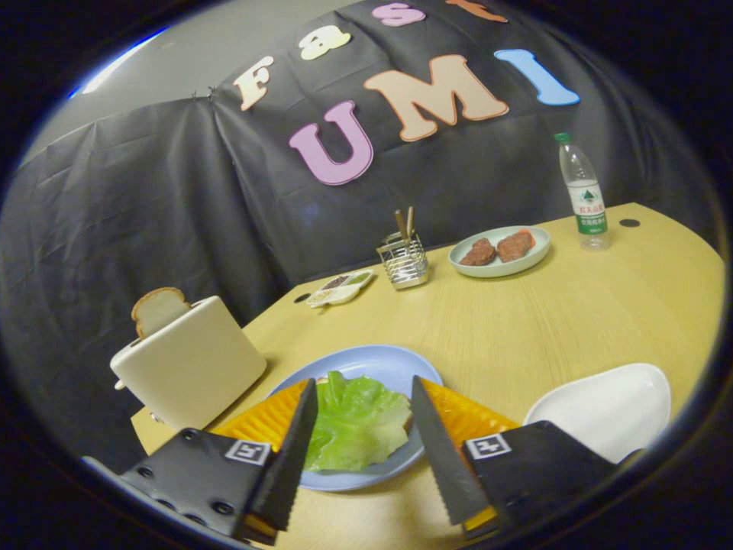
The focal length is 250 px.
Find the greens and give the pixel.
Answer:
[353,423]

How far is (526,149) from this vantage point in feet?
1.66

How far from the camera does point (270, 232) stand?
3.130ft

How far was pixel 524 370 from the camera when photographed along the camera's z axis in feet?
0.61

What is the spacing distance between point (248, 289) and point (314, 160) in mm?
619

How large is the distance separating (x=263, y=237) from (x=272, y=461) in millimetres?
1039

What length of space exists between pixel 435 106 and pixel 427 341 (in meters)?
0.72

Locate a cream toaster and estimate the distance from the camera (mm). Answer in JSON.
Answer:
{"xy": [191, 367], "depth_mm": 256}

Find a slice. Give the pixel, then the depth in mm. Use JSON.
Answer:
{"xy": [158, 308], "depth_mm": 265}

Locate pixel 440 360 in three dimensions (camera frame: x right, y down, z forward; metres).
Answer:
(0.083, 0.109, 0.256)

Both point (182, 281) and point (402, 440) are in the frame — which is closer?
point (402, 440)

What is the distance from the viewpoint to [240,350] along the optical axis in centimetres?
33.6

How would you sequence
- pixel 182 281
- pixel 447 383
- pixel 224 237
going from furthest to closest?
1. pixel 224 237
2. pixel 182 281
3. pixel 447 383

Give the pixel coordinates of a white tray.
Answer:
(607, 409)

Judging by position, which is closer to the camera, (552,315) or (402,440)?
(402,440)

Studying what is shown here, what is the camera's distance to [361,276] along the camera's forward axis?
2.133 feet

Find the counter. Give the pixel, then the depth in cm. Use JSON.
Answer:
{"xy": [559, 320], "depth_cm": 22.0}

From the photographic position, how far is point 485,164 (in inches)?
23.16

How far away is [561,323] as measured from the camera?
21.3cm

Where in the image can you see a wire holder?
(404, 263)

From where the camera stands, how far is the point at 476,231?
2.268ft

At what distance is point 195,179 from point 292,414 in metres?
1.11

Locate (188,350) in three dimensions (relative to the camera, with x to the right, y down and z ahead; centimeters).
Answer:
(-24.1, 11.4, 26.1)
